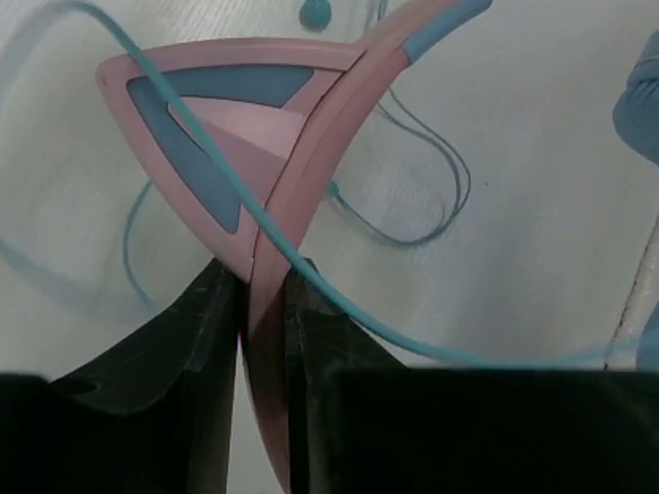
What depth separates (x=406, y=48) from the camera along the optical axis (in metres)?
0.133

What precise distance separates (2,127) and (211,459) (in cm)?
23.8

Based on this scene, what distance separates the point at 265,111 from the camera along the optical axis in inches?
5.04

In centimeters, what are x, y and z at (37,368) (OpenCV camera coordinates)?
(-13.5, 5.6, 28.2)

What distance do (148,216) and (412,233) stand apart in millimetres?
140

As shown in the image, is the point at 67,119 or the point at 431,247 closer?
the point at 67,119

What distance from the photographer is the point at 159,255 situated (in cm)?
29.9

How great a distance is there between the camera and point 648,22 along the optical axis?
0.395 m

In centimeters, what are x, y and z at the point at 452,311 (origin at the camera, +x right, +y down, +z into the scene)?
(6.7, 3.4, 35.0)

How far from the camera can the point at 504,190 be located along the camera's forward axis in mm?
360

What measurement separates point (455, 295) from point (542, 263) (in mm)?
59

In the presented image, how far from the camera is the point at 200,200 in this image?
0.128 metres

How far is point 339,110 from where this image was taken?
129mm

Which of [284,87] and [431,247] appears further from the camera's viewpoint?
[431,247]

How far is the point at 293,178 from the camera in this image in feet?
0.424

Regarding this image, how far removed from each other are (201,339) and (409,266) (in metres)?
0.254

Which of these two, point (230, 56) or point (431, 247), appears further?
point (431, 247)

